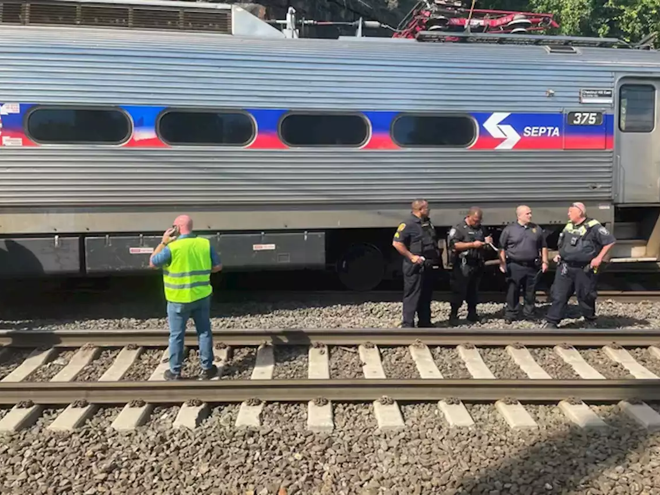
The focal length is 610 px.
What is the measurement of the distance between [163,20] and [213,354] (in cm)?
446

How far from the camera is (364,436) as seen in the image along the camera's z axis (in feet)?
14.4

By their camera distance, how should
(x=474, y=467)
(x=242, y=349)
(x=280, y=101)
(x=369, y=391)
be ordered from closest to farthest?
(x=474, y=467) < (x=369, y=391) < (x=242, y=349) < (x=280, y=101)

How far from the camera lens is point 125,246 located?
24.6 ft

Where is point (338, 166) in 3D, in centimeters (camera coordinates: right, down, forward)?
(10, -103, 778)

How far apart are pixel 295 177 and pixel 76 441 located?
168 inches

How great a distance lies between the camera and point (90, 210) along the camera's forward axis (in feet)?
24.1

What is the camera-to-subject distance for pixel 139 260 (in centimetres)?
753

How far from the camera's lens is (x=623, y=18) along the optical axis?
18463mm

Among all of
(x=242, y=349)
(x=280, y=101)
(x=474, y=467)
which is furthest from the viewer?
(x=280, y=101)

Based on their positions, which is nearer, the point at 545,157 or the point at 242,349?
the point at 242,349

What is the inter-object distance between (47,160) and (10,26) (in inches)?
65.0

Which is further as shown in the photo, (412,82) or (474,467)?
(412,82)

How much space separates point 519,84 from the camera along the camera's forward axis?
800 centimetres

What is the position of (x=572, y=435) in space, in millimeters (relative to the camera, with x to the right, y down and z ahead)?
(1760, 1368, 4420)

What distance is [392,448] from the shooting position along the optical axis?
13.9 ft

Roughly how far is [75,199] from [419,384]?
4683 millimetres

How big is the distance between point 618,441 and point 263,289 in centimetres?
576

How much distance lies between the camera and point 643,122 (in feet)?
27.6

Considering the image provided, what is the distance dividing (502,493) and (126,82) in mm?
6059

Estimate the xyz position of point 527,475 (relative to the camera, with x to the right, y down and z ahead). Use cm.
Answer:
(125, 145, 386)

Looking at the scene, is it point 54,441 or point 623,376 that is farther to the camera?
point 623,376

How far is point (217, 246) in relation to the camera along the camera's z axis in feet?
25.2
